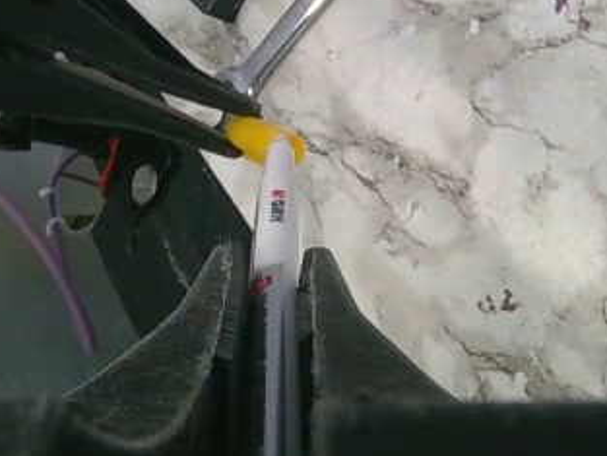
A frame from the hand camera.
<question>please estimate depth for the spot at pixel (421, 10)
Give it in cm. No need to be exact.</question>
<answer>39 cm</answer>
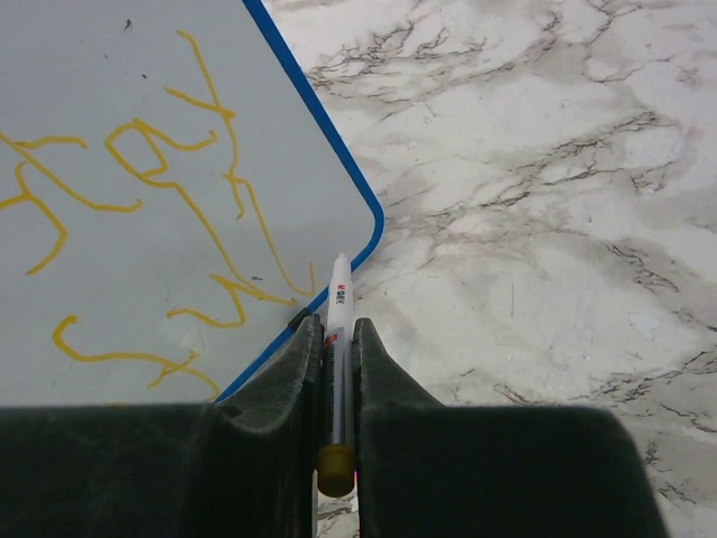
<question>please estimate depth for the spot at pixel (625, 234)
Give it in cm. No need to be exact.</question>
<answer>25 cm</answer>
